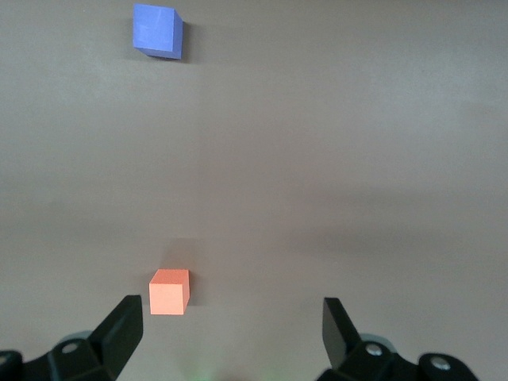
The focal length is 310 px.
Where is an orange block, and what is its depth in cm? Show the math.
Position in the image: (169, 292)
Opposite edges: (169, 269), (169, 314)
Span in pixels = 314 - 269 = 45 px
True span ≈ 8.2 cm
Distance = focal length · true span / span in pixels = 310 · 8.2 / 45 = 56.5 cm
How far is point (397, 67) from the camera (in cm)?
53.0
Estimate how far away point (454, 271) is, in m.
0.620
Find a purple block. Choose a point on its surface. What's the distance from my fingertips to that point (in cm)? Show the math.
Where the fingertips would meet: pixel (235, 303), depth ≈ 16.4 cm
Purple block: pixel (157, 31), depth ≈ 45.5 cm
Forward = object depth - fingertip depth = 45.5 - 16.4 = 29.1 cm
Right of the fingertips ≈ -13.6 cm
Down from the fingertips ≈ -29.9 cm
Distance = √(forward² + right² + down²) = √(29.1² + (-13.6)² + (-29.9)²) = 43.9 cm
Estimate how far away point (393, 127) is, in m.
0.553
